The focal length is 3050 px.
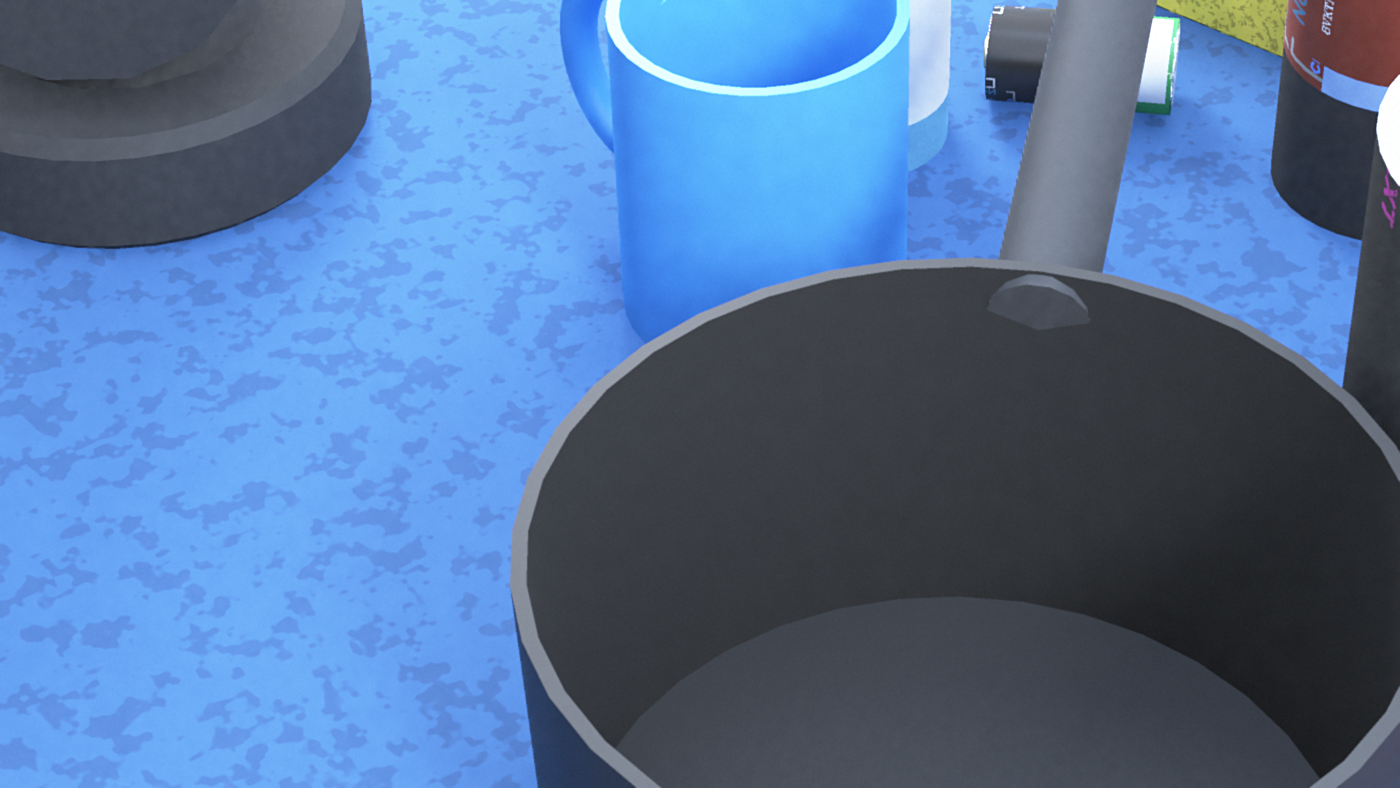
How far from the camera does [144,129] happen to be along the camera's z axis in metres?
0.775

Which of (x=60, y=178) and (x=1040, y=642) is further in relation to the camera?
(x=60, y=178)

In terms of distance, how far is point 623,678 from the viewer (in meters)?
0.642

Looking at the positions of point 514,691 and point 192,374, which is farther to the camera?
point 192,374

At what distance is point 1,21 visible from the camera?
0.758 metres

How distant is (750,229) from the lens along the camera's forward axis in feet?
2.348

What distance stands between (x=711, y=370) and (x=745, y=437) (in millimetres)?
22

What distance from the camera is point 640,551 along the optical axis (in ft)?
2.067

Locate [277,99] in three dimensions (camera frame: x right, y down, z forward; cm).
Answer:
(-10.9, -7.6, 78.7)

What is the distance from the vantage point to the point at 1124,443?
64.0cm

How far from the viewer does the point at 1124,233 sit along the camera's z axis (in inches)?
30.96

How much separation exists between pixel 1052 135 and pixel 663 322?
135 mm

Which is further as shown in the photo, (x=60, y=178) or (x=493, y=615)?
(x=60, y=178)

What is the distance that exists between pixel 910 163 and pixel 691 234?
107 mm

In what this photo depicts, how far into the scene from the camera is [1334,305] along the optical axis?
0.761 meters

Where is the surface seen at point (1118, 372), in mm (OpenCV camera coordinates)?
(86, -4, 630)

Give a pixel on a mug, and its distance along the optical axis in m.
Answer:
(745, 153), 0.702 m

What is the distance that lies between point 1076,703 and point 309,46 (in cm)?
28.3
